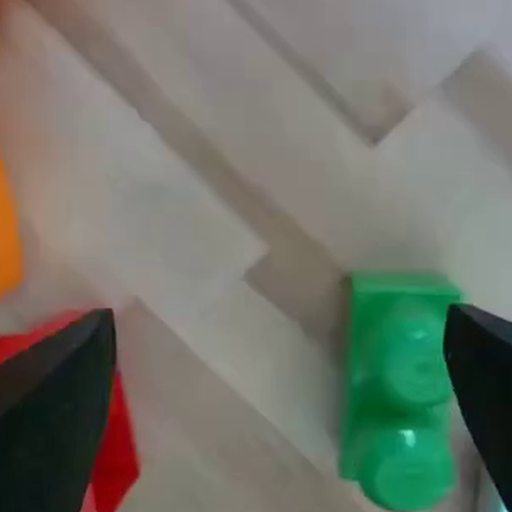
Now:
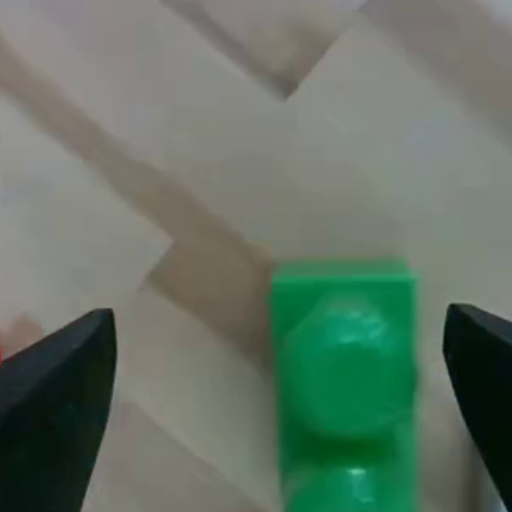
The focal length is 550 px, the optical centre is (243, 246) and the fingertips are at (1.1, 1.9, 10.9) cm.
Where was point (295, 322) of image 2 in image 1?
[375, 320]
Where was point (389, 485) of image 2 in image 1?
[434, 443]
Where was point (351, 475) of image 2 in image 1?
[403, 435]
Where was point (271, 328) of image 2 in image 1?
[349, 323]
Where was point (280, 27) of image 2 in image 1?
[374, 94]
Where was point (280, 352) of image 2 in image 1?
[357, 342]
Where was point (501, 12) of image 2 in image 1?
out of view
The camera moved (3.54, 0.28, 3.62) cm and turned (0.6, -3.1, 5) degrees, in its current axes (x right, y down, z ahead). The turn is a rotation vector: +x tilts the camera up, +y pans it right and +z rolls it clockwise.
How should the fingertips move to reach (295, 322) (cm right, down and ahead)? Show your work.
Match in image 1: (375, 320)
Lens distortion: small
Without the rotation = (375, 320) rotated by (-0.6, 3.1, -5) degrees = (413, 314)
Disparity in x = 413 - 295 = 118 px
Pixels from centre = 413 - 243 = 170 px
Depth = (focal length × move right - pixels from centre × move ahead) / disparity = (550 × 3.54 - 170 × 3.62) / 118 = (1947 - 615.4) / 118 = 1331.6 / 118 = 11.3 cm
Right of the camera = (x - centre x) × depth / focal length = (295 - 243) × 11.3 / 550 = 1.1 cm
Down from the camera = (y - centre y) × depth / focal length = (322 - 246) × 11.3 / 550 = 1.6 cm
Offset = (right, down, depth) - fingertips = (1.1, 1.6, 11.3) - (1.1, 1.9, 10.9) = (0.0, -0.3, 0.4) cm
If I closed now, would that point be between the fingertips? maybe
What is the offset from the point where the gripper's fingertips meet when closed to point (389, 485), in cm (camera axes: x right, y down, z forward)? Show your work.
Match in image 1: (434, 443)
Lens distortion: small
Without the rotation = (434, 443) rotated by (-0.6, 3.1, -5) degrees = (486, 435)
Disparity in x = 486 - 389 = 97 px
Pixels from centre = 486 - 243 = 243 px
Depth = (focal length × move right - pixels from centre × move ahead) / disparity = (550 × 3.54 - 243 × 3.62) / 97 = (1947 - 879.66) / 97 = 1067.34 / 97 = 11.0 cm
Right of the camera = (x - centre x) × depth / focal length = (389 - 243) × 11.0 / 550 = 2.9 cm
Down from the camera = (y - centre y) × depth / focal length = (485 - 246) × 11.0 / 550 = 4.8 cm
Offset = (right, down, depth) - fingertips = (2.9, 4.8, 11.0) - (1.1, 1.9, 10.9) = (1.8, 2.9, 0.1) cm
If I closed now, would that point be between the fingertips? no
